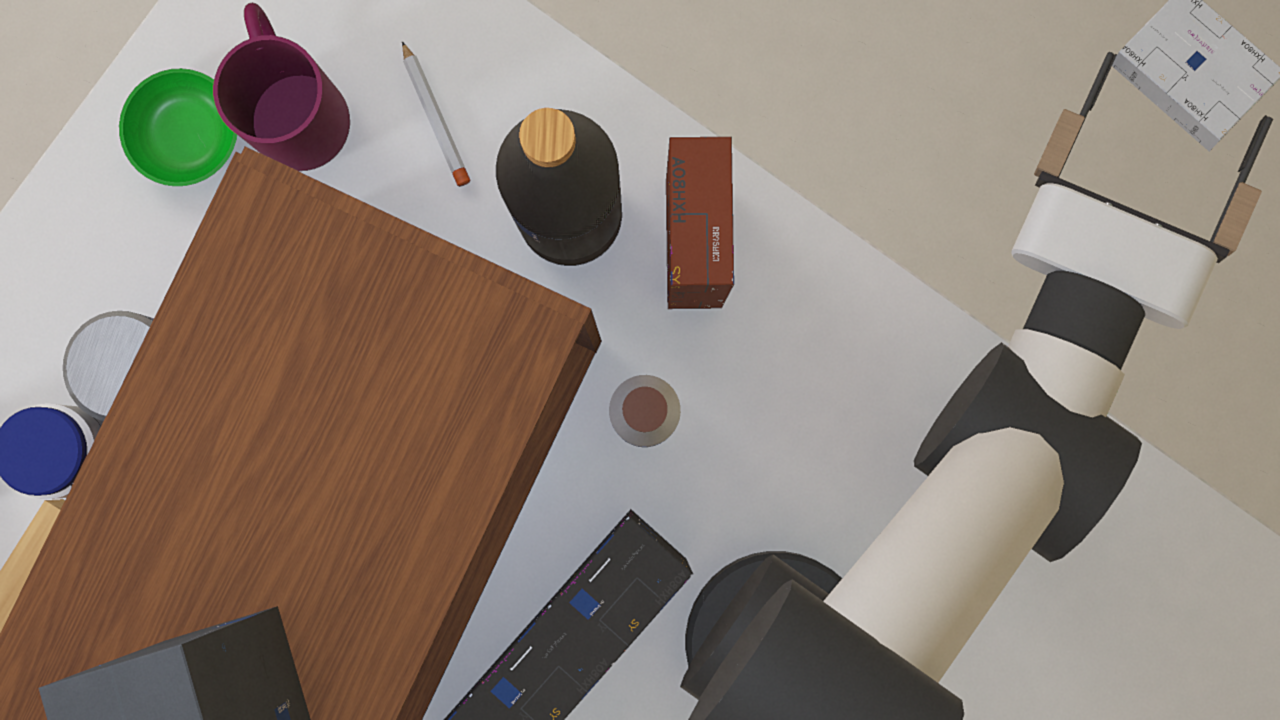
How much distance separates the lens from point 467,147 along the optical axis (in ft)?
4.081

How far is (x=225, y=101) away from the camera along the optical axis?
115.6 centimetres

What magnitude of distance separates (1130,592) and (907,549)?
1.135ft

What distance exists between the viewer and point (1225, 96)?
1112 mm

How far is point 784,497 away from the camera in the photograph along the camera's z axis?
1.229 meters

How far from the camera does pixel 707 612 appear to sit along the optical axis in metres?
1.189

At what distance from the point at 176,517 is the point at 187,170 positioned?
358 mm

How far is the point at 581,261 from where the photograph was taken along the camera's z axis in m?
1.220

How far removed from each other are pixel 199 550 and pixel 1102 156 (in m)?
1.497

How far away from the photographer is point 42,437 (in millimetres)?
1107

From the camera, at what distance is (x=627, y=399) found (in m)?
1.132

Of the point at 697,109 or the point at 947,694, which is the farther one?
the point at 697,109

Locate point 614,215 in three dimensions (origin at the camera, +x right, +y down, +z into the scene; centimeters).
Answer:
(-1.7, -9.5, 113.1)

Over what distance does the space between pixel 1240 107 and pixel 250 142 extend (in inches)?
25.51

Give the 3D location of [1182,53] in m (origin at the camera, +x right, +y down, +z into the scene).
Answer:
(0.353, -0.199, 1.118)

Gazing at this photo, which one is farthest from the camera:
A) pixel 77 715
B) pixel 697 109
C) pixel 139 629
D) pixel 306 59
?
pixel 697 109

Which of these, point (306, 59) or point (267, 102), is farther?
point (267, 102)
